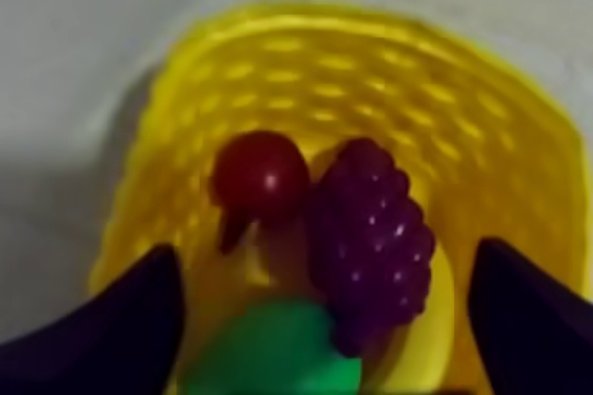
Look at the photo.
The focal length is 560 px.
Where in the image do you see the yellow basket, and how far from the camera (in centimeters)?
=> (307, 70), 28.7 cm
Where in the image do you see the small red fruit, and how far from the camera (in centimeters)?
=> (259, 174), 28.6 cm
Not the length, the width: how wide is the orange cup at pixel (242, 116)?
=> orange cup not found
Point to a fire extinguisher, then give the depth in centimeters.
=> not in frame
